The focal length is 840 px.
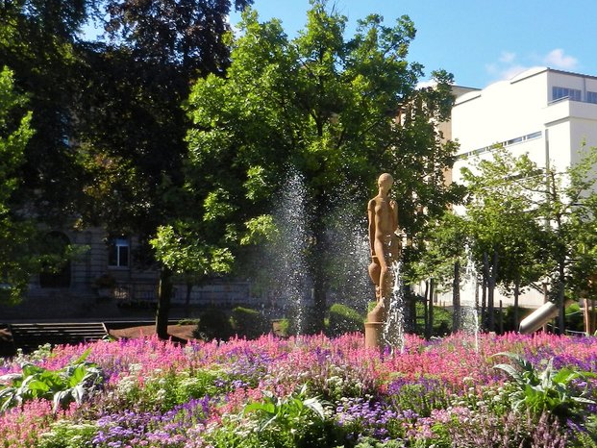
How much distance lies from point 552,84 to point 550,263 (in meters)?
43.0

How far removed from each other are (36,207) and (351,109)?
1504cm

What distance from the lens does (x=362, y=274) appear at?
26721 millimetres

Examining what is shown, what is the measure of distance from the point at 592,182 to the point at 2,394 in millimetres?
24042

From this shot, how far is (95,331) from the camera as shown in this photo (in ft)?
124

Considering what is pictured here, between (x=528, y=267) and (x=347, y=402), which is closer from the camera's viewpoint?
(x=347, y=402)

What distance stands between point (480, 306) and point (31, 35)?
20169 millimetres

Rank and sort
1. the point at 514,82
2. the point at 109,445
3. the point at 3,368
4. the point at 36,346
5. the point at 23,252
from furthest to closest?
the point at 514,82 > the point at 36,346 > the point at 23,252 > the point at 3,368 > the point at 109,445

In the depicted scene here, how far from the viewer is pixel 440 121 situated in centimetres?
2781

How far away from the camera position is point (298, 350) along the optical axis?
1102cm

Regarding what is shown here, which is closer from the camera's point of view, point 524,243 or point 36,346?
point 524,243

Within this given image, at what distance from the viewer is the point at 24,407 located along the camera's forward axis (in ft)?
32.0

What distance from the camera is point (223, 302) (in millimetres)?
48934

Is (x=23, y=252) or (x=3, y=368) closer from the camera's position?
(x=3, y=368)

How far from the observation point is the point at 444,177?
28.7 meters

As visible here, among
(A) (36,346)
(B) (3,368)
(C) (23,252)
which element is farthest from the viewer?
(A) (36,346)

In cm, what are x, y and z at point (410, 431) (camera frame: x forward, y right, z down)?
(836, 111, 206)

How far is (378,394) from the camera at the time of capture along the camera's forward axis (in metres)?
9.29

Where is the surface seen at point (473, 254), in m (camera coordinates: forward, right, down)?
(26.33, 5.57, 0.97)

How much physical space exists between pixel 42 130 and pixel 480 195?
16.4 metres

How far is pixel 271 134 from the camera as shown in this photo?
25.7 metres

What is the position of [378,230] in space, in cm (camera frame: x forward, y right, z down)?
(1484, 142, 11)

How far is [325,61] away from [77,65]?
12.2m
